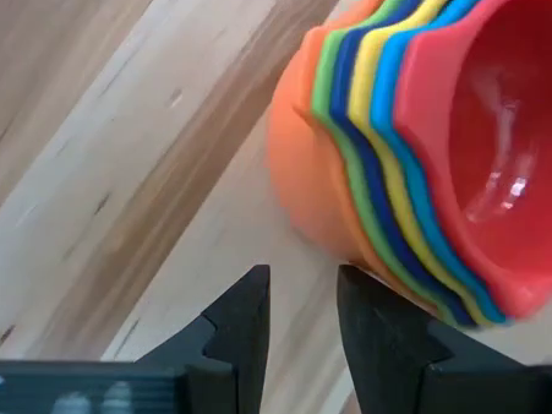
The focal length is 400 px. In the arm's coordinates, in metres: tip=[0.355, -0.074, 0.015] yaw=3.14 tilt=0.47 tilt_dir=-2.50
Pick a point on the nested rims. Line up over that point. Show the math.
Nested rims: at (399, 286)
Where the gripper would land: (275, 266)
Error right in the image ≈ 0.013 m
Error up in the image ≈ 0.004 m
Image right, in the arm's axes = (cos(yaw), sin(yaw)) = (cos(3.14), sin(3.14)) = (-1.000, 0.002)
Image up, in the arm's axes = (-sin(yaw), cos(yaw)) = (-0.002, -1.000)
Move = error right × image right + error up × image up = 0.013 × (-1.000, 0.002) + 0.004 × (-0.002, -1.000) = (-0.013, -0.004) m
New position = tip + move = (0.355, -0.074) + (-0.013, -0.004) = (0.342, -0.078) m
Length of the move = √((-0.013)² + (-0.004)²) = 0.014 m
Lined up already (within 0.02 m)? 0.014 < 0.02, so yes
